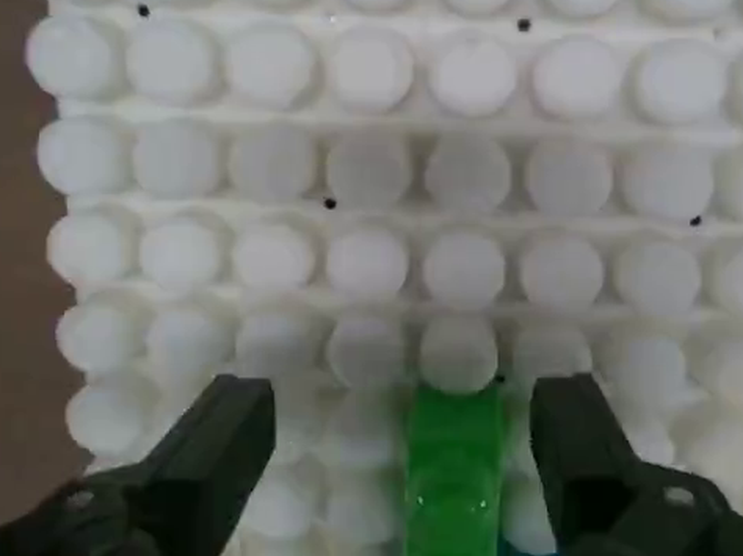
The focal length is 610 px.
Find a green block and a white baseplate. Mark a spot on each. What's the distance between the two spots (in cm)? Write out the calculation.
Green block: pixel (456, 431), depth ~ 19.1 cm
White baseplate: pixel (362, 154), depth ~ 19.1 cm
Offset across the image ~ 9.2 cm
Depth offset = 19.1 - 19.1 = 0.0 cm
Total distance = sqrt(offset across the image**2 + depth offset**2) = sqrt(9.2**2 + 0.0**2) = 9.2 cm
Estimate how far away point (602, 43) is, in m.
0.18
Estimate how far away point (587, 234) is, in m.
0.20
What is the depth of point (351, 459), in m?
0.21
